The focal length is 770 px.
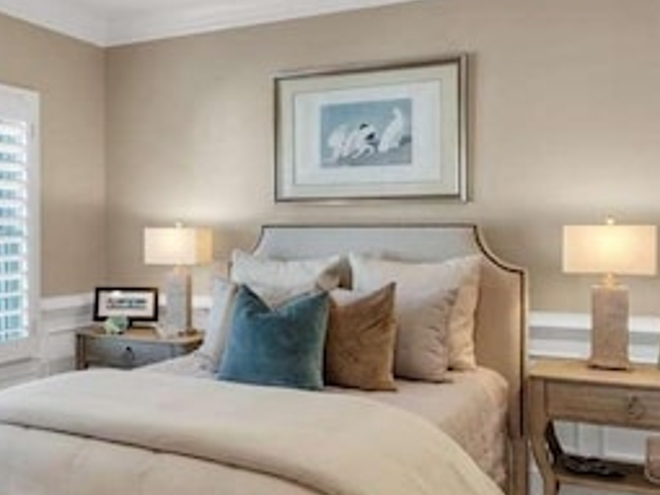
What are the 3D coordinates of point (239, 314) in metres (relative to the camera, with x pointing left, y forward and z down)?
(0.38, 3.13, 0.27)

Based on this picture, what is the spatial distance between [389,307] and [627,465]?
1.34m

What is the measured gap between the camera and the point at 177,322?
432cm

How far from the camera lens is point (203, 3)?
4.52 meters

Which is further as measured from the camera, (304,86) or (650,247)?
(304,86)

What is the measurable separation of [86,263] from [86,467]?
2760 mm

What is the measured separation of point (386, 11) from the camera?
166 inches

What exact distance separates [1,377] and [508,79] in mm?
3084

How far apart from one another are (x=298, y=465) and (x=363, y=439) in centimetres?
28

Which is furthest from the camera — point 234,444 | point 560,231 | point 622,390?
point 560,231

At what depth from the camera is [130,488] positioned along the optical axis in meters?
2.09

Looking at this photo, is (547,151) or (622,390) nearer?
(622,390)

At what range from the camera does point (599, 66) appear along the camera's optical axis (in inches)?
152

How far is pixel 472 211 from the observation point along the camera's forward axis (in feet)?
13.4

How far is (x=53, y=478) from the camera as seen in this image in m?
2.18

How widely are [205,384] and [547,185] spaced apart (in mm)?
2101

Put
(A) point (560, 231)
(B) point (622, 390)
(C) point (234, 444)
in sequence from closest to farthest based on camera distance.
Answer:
(C) point (234, 444) < (B) point (622, 390) < (A) point (560, 231)

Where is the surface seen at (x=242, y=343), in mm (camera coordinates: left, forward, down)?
(365, 3062, 380)

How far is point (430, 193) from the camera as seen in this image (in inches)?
163

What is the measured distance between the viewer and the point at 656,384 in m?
3.30

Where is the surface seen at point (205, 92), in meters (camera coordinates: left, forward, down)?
(0.77, 4.62, -0.94)

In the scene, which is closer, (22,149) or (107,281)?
(22,149)

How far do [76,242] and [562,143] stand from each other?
2.81 meters
